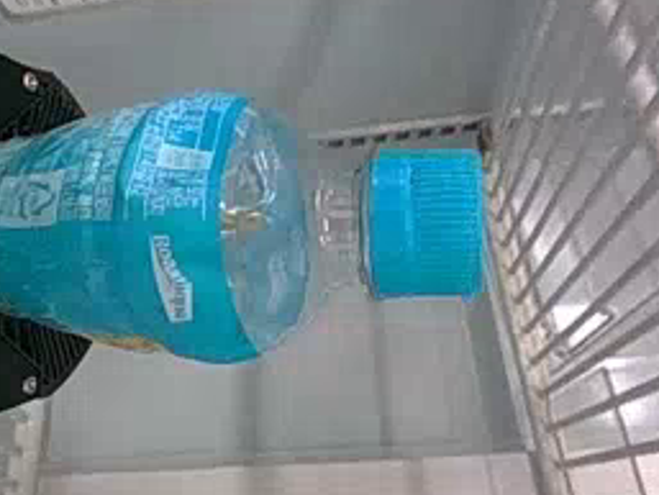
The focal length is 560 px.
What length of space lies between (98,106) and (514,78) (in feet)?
0.75

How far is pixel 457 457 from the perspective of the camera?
0.30 m

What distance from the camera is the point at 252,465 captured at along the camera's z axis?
0.31 m

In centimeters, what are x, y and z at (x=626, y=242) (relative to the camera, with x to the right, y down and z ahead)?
(10.3, -0.2, 20.5)

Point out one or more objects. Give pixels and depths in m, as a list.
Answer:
- bottle [173,232]: 0.095 m

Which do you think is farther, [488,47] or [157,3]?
[488,47]

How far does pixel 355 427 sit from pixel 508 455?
8.3 cm

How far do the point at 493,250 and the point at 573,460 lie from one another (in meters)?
0.13

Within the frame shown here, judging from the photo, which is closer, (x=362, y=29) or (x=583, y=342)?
(x=583, y=342)

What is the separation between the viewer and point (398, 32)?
28.2 centimetres

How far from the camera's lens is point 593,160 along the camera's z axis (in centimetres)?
21.8

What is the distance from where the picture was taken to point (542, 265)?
0.891 feet

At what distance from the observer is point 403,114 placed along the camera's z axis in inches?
13.48

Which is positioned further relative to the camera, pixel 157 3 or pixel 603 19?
pixel 157 3

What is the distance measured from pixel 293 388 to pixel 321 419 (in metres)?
0.02

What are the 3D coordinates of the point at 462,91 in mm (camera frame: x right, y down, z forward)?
(76, -91, 328)

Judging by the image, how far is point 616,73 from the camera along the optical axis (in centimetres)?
19.0

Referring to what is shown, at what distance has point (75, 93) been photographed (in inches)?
11.72
